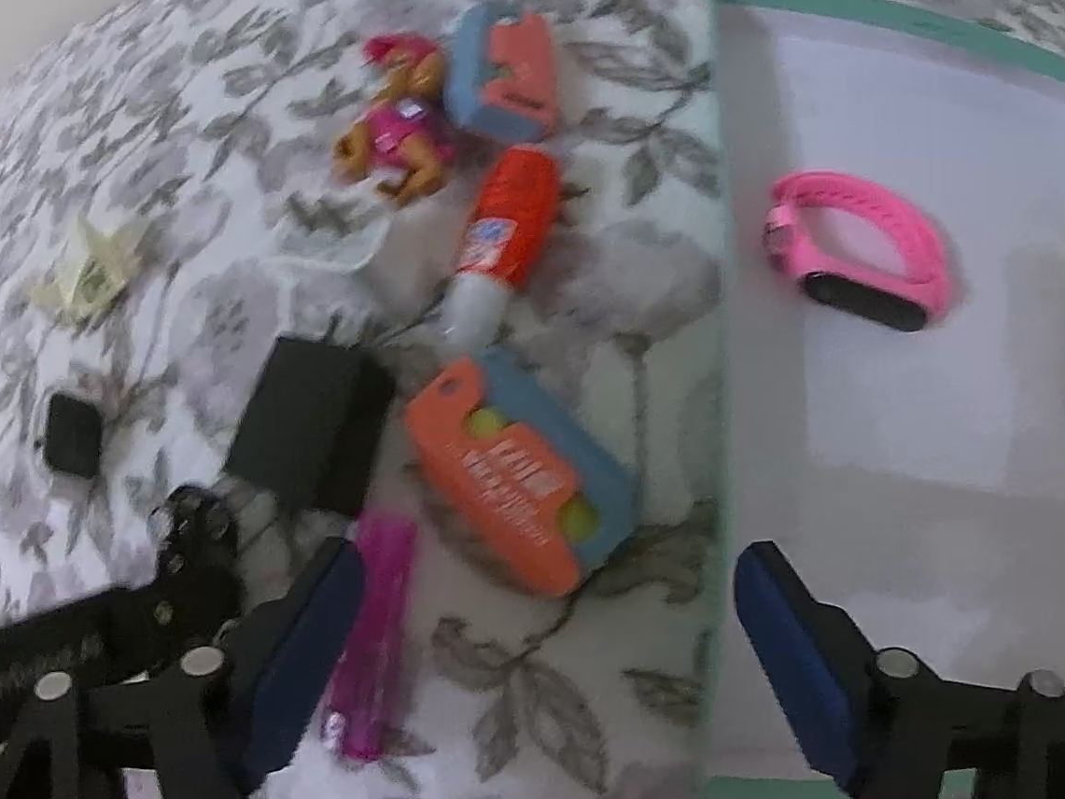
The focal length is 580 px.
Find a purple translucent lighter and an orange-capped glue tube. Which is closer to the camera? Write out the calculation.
Purple translucent lighter: at (365, 680), depth ~ 15.1 cm
Orange-capped glue tube: at (515, 209), depth ~ 18.1 cm
Compare the depths: 15.1 < 18.1
Closer: purple translucent lighter
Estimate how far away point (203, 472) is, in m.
0.19
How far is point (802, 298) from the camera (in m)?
0.17
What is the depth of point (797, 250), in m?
0.16
